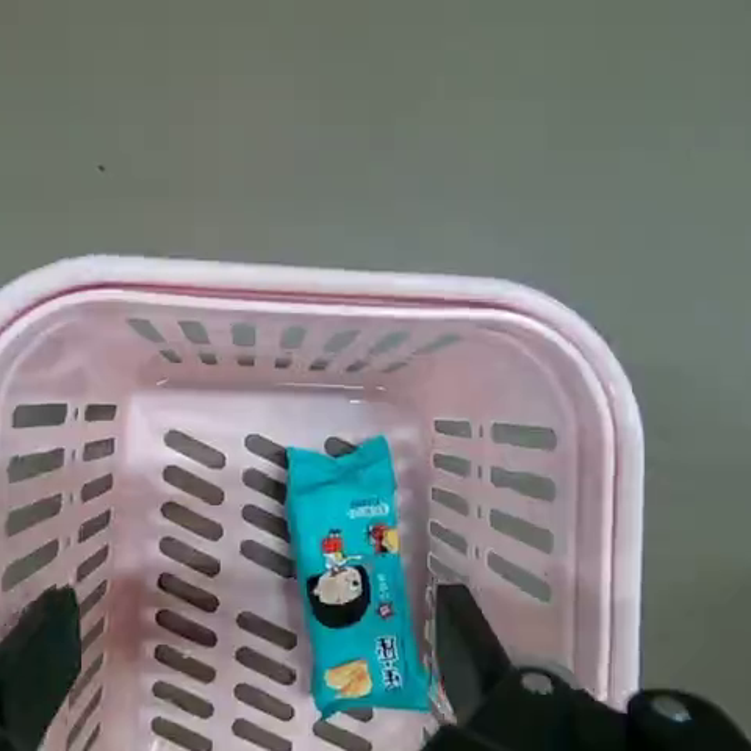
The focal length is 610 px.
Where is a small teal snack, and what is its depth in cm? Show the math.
Location: (341, 499)
Edge pixels: (338, 456), (373, 706)
Size in pixels = √((373 - 338)² + (706 - 456)²) = 252 px
Real size ≈ 11.5 cm
Distance = focal length · real size / size in pixels = 610 · 11.5 / 252 = 27.8 cm
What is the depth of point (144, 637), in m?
0.307
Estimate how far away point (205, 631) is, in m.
0.310
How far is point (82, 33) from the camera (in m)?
0.320
